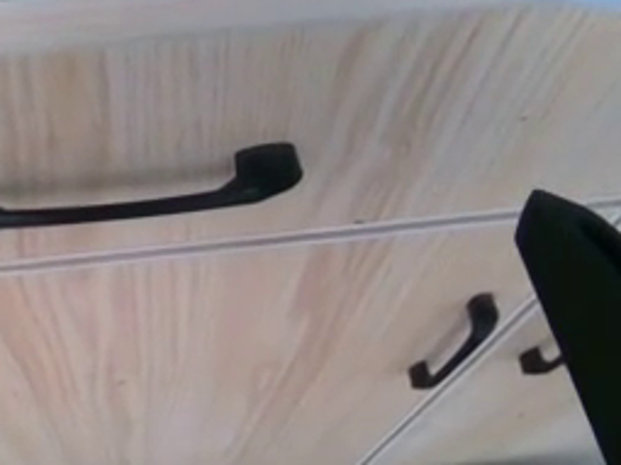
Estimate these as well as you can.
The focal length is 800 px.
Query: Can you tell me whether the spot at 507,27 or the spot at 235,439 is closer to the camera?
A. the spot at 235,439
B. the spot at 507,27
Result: B
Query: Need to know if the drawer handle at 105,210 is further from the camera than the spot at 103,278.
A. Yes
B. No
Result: B
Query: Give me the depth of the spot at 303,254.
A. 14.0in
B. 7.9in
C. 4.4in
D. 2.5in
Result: A
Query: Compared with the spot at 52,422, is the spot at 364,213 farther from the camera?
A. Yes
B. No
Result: B
